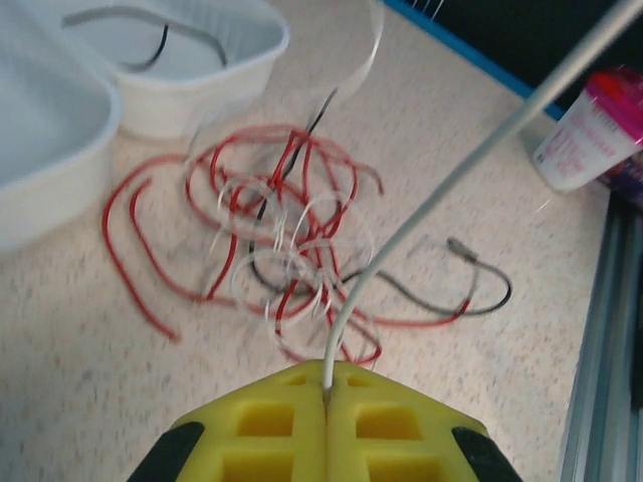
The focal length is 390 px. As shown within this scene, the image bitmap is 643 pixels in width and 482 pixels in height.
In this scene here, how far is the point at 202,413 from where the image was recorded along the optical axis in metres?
0.067

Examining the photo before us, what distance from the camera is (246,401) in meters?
0.071

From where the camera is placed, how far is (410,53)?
1.661 ft

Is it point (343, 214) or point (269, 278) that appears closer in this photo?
point (269, 278)

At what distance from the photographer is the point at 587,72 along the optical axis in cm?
54.3

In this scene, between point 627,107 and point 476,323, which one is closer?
point 476,323

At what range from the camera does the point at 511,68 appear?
1.928 feet

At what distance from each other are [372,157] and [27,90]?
0.895 ft

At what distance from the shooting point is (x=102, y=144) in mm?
203

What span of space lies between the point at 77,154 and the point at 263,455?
192 mm

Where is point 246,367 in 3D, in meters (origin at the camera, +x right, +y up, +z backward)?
(-0.043, -0.073, -0.226)

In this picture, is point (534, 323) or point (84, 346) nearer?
point (84, 346)

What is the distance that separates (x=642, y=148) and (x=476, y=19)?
0.331 m

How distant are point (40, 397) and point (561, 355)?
345mm

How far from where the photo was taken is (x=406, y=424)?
0.229ft

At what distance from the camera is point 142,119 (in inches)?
10.55

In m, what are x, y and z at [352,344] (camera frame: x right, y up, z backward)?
(0.020, -0.068, -0.254)
